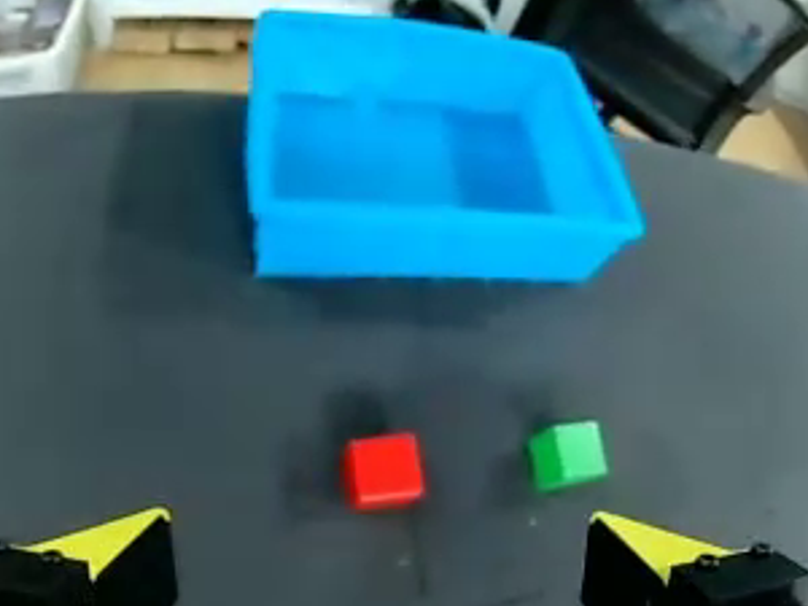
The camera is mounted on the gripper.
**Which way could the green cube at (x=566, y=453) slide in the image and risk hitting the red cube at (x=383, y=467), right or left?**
Left.

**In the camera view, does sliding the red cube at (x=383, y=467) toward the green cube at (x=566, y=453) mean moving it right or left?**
Right.

